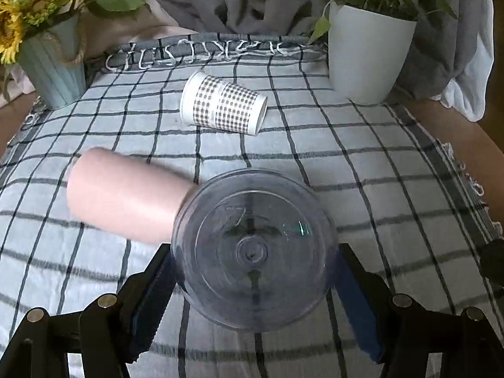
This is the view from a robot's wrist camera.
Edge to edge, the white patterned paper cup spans 5.8 cm.
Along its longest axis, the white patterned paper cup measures 10.1 cm.
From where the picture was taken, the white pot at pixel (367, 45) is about 32.5 cm away.
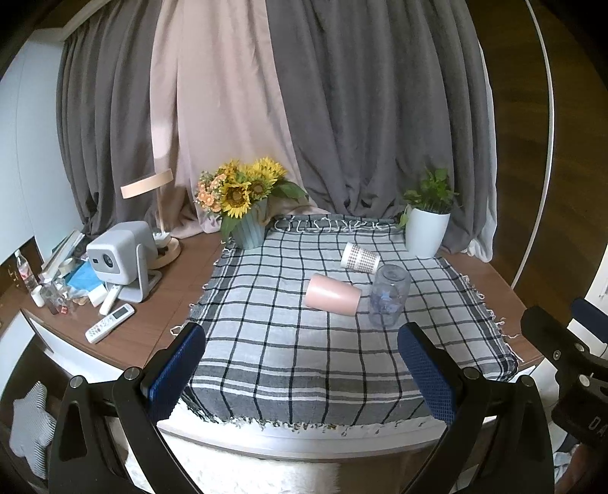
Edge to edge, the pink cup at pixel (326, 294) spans 6.7 cm.
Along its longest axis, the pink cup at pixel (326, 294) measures 10.6 cm.
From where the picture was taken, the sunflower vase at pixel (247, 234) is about 70.2 cm away.
